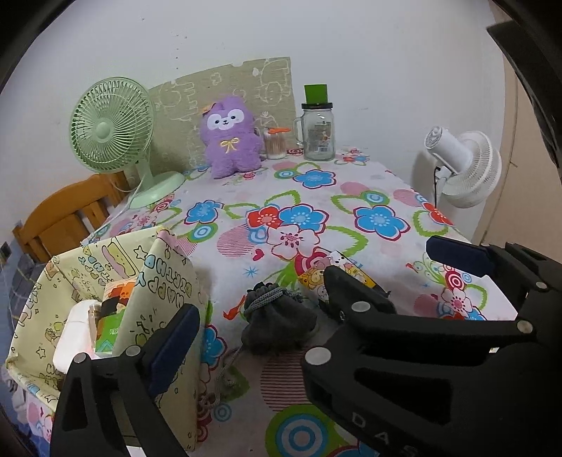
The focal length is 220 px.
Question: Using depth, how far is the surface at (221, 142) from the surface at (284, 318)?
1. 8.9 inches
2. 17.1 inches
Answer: 2

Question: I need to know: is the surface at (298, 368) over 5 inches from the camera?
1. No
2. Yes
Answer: 2

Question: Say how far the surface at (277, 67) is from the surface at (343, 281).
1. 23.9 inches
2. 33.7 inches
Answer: 1

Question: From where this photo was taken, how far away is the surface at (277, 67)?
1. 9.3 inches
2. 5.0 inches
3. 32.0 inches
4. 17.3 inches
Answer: 4

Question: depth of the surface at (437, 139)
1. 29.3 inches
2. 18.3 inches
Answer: 2

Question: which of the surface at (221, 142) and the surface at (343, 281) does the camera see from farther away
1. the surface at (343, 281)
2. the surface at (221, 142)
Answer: 2

